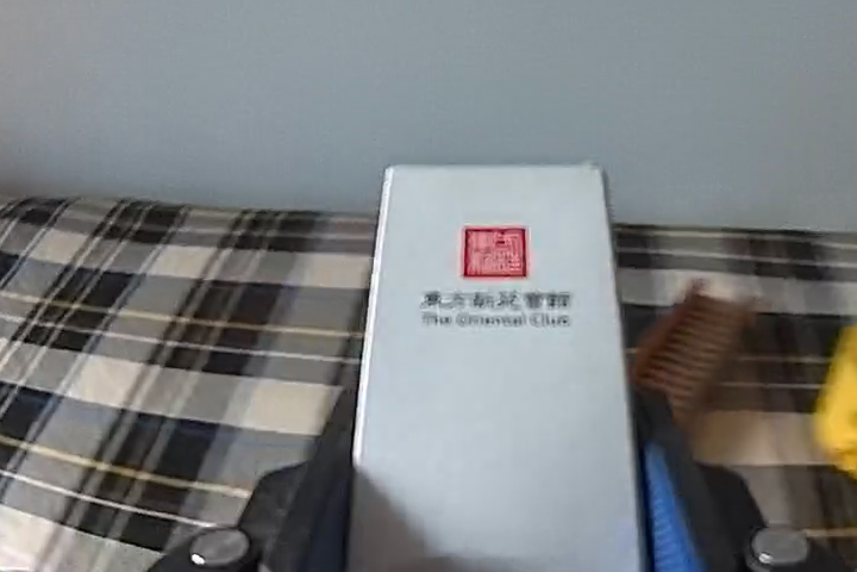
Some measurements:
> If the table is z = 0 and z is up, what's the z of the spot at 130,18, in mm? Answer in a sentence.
Its height is 84 mm.
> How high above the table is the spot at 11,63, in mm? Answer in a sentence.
Its height is 68 mm.
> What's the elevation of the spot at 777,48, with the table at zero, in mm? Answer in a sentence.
Its height is 73 mm.
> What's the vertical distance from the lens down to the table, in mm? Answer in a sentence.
The camera is at 162 mm.
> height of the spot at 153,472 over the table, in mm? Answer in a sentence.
Its height is 0 mm.
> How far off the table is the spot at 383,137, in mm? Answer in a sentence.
It's 28 mm up.
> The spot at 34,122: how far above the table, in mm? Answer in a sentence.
Its height is 35 mm.
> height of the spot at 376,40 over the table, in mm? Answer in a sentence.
Its height is 69 mm.
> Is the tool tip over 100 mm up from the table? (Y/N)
N
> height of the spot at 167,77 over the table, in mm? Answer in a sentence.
It's 55 mm up.
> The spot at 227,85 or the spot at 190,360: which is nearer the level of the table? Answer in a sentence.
The spot at 190,360 is lower.
